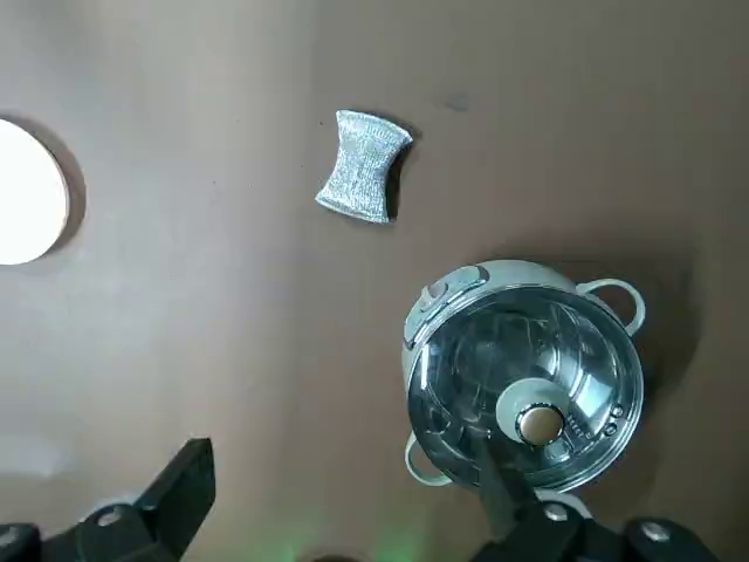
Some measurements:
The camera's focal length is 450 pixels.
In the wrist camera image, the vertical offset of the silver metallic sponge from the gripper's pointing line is 17.7 cm up.
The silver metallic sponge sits 53.6 cm from the camera.
